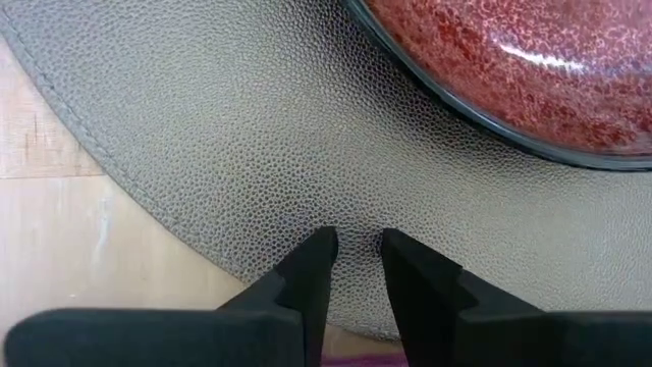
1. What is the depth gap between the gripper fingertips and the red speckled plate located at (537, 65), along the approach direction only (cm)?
Something like 1.9 cm.
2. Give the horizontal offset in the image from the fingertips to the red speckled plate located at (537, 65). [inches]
My estimate is 2.3 in to the right.
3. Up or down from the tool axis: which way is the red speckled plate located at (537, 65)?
You'd move up.
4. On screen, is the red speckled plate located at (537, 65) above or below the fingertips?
In the image, the red speckled plate located at (537, 65) is above the fingertips.
